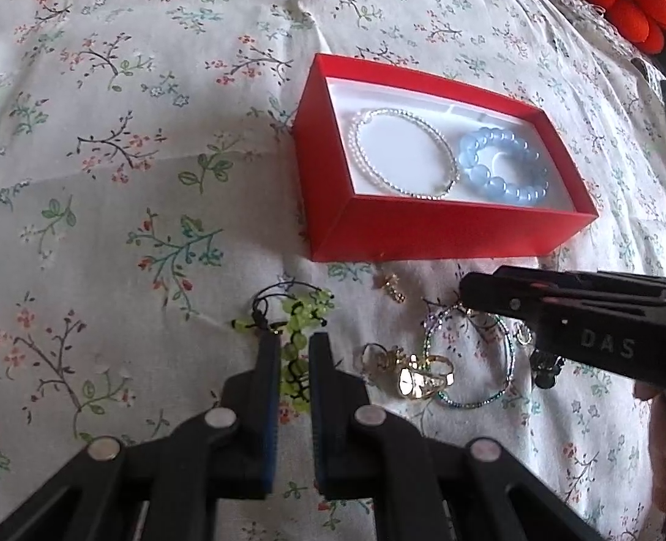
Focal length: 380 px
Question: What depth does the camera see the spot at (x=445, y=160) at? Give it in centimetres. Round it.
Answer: 20 centimetres

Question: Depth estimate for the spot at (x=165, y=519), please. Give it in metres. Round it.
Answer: 0.05 metres

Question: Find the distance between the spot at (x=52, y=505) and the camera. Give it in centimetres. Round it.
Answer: 5 centimetres

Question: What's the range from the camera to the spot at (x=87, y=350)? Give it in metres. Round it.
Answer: 0.14 metres

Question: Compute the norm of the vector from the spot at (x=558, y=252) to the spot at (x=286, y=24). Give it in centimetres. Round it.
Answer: 27 centimetres

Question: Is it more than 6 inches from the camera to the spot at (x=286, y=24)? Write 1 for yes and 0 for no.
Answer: 1

